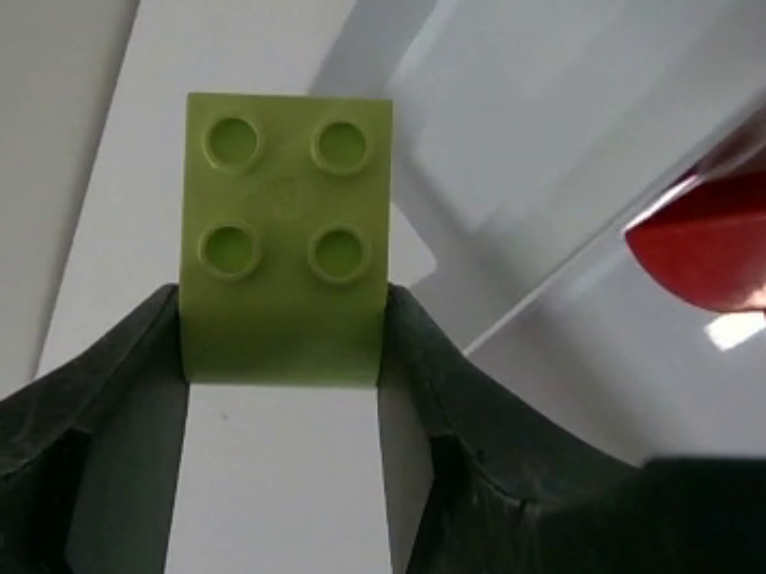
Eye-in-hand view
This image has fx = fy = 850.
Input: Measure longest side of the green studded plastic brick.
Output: Approximately 4.4 centimeters
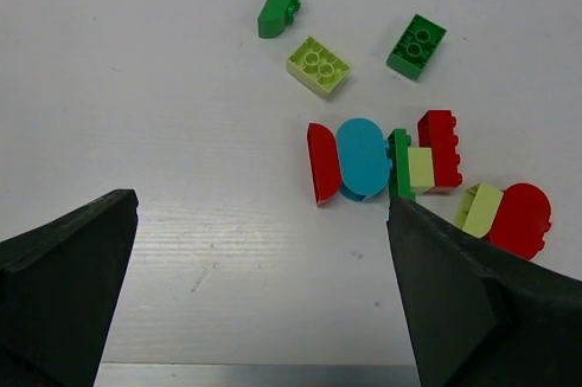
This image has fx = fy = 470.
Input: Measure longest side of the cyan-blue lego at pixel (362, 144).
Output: Approximately 6.3 centimeters
